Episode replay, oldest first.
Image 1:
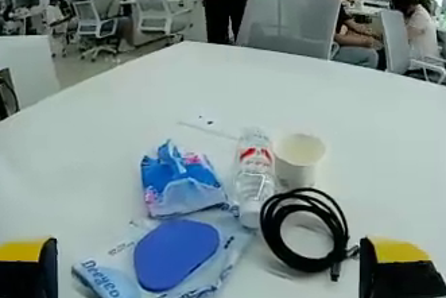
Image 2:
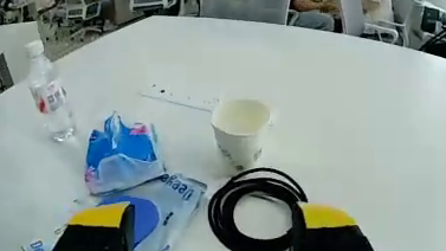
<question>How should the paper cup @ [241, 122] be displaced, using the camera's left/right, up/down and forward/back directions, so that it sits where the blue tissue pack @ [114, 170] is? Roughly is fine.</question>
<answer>16 cm left, 6 cm down, 3 cm back.</answer>
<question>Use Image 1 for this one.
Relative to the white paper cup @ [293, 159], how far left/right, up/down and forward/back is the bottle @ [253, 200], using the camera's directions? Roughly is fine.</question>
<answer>6 cm left, 4 cm down, 4 cm back.</answer>
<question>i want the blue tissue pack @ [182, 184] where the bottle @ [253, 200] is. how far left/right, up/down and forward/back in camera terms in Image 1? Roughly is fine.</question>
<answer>9 cm right, 2 cm down, 1 cm back.</answer>
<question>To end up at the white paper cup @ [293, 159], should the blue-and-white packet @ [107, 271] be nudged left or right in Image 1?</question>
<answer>Right.</answer>
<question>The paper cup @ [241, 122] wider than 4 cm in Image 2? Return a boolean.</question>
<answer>True</answer>
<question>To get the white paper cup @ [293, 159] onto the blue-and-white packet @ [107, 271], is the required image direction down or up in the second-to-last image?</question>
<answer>Down.</answer>
